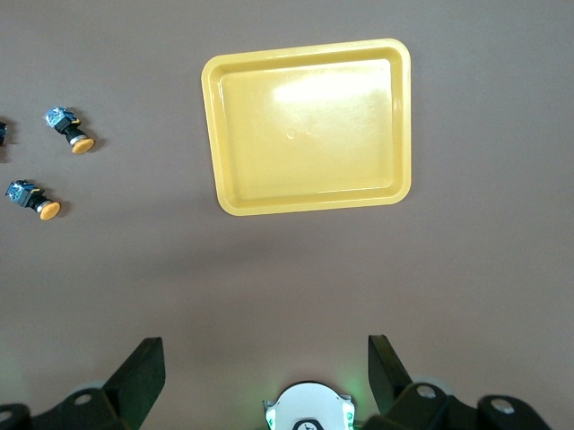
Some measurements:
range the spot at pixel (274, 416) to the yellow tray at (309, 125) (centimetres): 58.1
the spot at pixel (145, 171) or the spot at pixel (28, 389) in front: spot at pixel (145, 171)
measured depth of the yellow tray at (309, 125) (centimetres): 59.6
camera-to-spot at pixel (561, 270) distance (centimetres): 64.2
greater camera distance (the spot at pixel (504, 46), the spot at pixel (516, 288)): spot at pixel (516, 288)
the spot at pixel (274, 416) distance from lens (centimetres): 70.8
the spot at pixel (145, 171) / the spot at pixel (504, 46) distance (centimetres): 63.9
